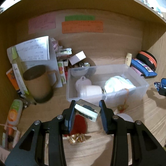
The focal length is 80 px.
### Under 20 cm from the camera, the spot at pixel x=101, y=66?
no

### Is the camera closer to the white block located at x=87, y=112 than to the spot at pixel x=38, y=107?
yes

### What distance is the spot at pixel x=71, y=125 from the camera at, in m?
approximately 0.076 m

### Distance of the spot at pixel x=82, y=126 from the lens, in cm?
approximately 17.8 cm

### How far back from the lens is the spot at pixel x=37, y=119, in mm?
approximately 201 mm

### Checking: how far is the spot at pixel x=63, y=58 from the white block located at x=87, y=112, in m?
approximately 0.243 m

